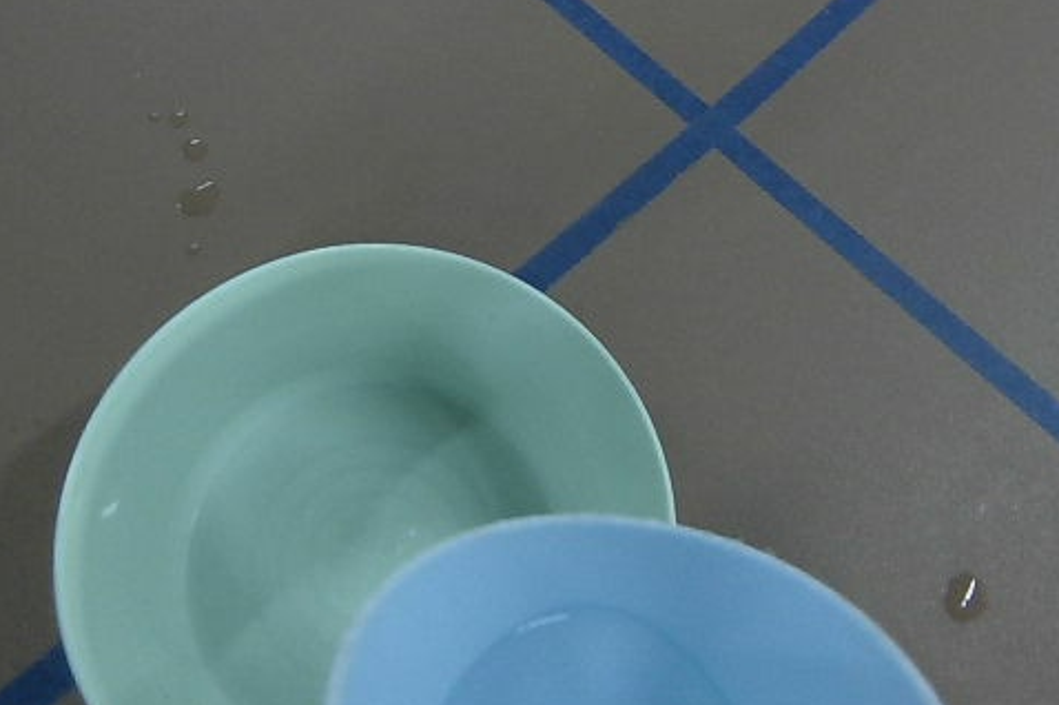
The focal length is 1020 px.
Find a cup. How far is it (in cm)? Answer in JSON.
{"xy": [557, 659], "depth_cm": 16.2}
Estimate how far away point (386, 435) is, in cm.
24.7
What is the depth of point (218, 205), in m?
0.277
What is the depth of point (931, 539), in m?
0.258
